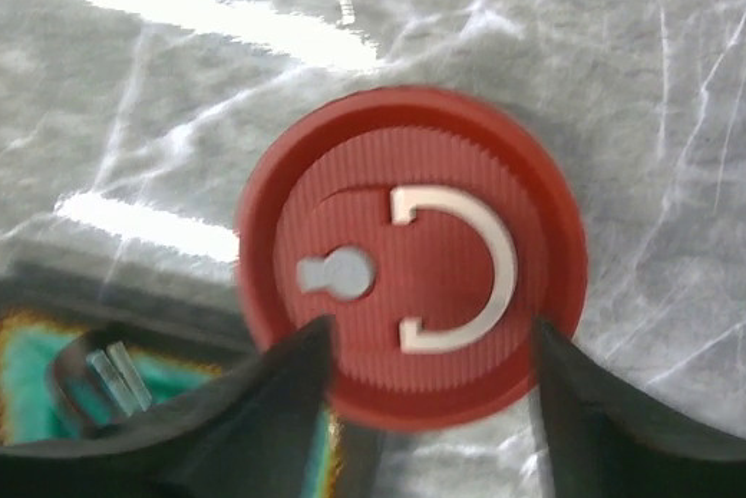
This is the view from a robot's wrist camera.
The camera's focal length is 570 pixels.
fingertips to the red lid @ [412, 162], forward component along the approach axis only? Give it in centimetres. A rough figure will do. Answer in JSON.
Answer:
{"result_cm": 5}
